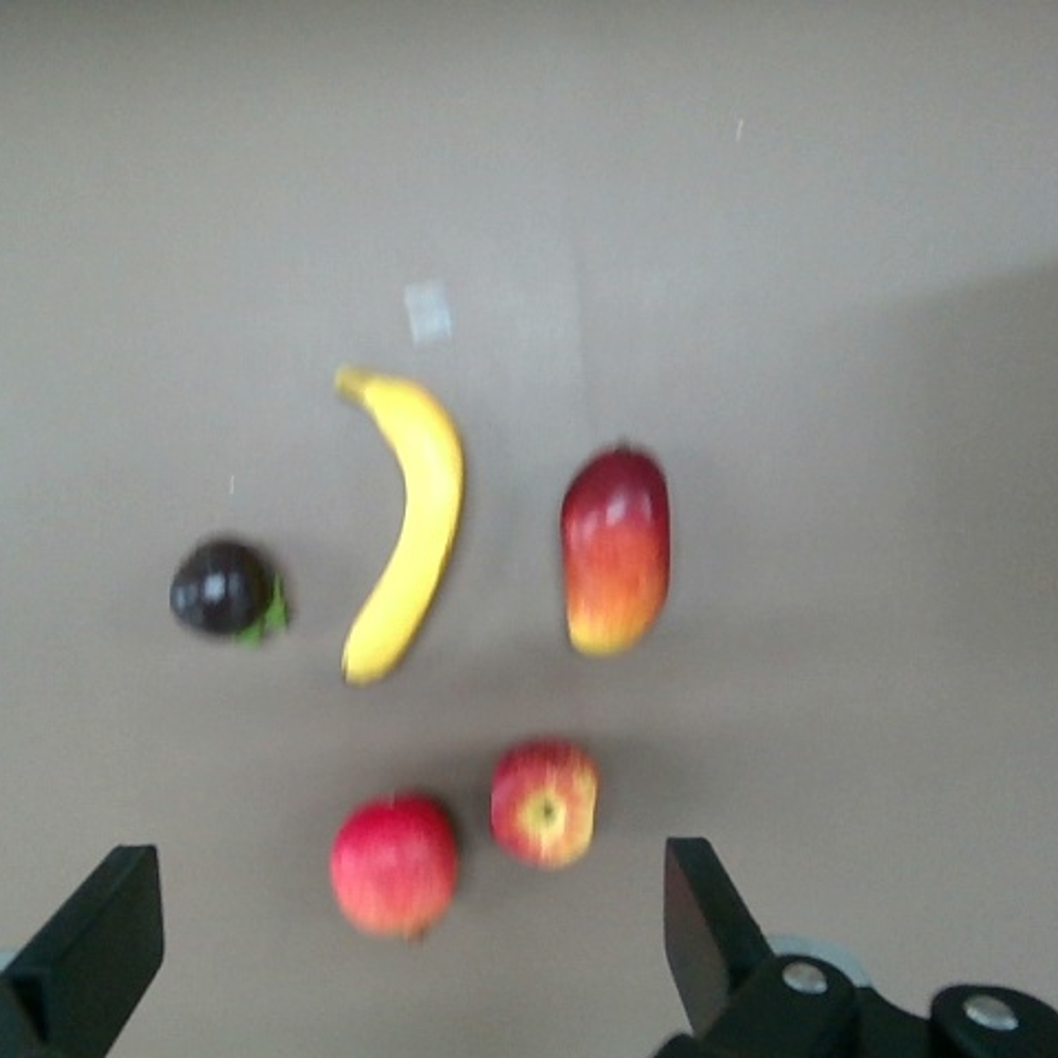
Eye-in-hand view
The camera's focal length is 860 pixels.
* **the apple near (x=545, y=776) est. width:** 0.057 meters.
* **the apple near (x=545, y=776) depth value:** 0.480 meters.
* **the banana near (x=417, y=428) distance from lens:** 0.503 meters.
